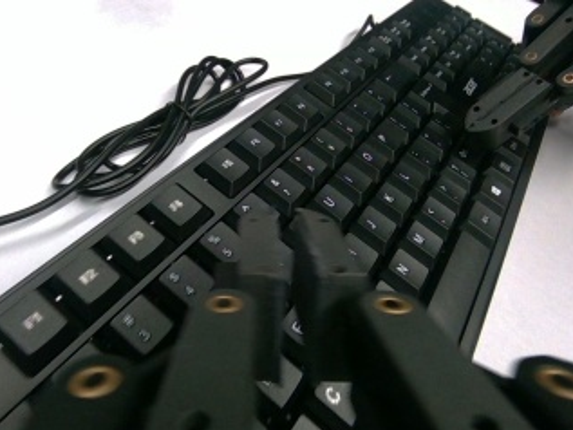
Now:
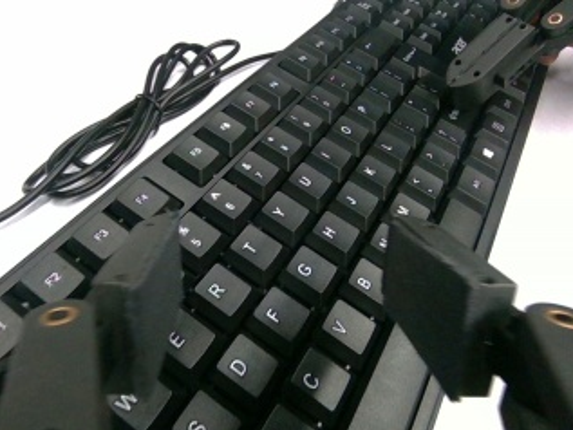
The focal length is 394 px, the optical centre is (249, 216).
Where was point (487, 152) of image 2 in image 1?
[494, 190]
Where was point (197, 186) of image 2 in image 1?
[227, 198]
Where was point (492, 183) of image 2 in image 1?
[499, 219]
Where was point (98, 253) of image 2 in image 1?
[133, 255]
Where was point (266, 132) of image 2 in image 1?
[293, 152]
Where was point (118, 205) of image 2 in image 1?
[152, 208]
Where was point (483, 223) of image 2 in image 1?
[490, 256]
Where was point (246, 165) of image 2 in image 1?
[275, 181]
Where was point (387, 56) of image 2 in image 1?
[405, 90]
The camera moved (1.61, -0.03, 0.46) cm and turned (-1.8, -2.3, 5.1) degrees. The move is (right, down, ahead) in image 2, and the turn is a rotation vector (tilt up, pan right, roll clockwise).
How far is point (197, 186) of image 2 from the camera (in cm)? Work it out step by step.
Match in image 1: (227, 198)
Lens distortion: small
Without the rotation = (227, 198) rotated by (1.8, 2.3, -5.1) degrees = (241, 187)
Shift in x = 241 - 197 = 44 px
Pixels from centre = 241 - 249 = -8 px
Depth = (focal length × move right - pixels from centre × move ahead) / shift = (394 × 1.61 - (-8) × 0.46) / 44 = (634.34 - (-3.68)) / 44 = 638.02 / 44 = 14.5 cm
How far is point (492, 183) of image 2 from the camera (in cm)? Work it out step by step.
Match in image 1: (499, 219)
Lens distortion: small
Without the rotation = (499, 219) rotated by (1.8, 2.3, -5.1) degrees = (521, 183)
Shift in x = 521 - 492 = 29 px
Pixels from centre = 521 - 249 = 272 px
Depth = (focal length × move right - pixels from centre × move ahead) / shift = (394 × 1.61 - 272 × 0.46) / 29 = (634.34 - 125.12) / 29 = 509.22 / 29 = 17.6 cm
